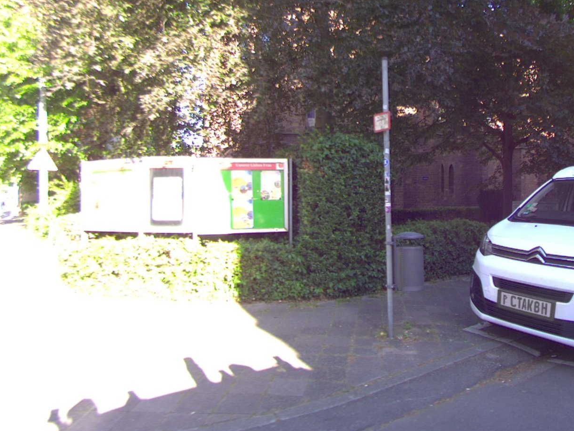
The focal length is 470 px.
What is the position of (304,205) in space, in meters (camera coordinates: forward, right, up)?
(6.86, 0.26, 0.15)

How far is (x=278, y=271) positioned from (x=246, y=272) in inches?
17.0

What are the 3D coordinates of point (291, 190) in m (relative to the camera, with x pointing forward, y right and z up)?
(7.36, 0.08, 0.38)

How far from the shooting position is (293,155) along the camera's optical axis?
7117mm

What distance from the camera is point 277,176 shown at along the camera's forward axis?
281 inches

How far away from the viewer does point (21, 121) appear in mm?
18595

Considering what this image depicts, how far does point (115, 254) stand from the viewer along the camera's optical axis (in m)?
7.19

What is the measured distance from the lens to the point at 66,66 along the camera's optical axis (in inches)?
252

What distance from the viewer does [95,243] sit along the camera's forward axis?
733 centimetres

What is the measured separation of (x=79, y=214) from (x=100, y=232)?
1.88 ft

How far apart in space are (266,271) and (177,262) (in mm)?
1292

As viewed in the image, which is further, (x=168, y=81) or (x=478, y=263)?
(x=168, y=81)

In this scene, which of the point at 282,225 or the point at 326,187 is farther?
the point at 282,225

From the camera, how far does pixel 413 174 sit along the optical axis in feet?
85.1

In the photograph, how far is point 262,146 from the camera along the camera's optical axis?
1526 cm

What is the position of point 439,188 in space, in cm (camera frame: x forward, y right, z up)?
(2540, 853, 147)

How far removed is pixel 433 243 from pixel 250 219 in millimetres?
3237

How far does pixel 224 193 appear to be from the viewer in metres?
7.05

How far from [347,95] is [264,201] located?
1.98m

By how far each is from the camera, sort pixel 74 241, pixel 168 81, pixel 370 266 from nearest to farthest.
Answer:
pixel 168 81 < pixel 370 266 < pixel 74 241

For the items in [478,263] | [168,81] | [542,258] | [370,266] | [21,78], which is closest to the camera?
[542,258]

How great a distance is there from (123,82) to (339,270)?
5.49 metres

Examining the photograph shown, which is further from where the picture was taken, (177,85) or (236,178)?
(236,178)
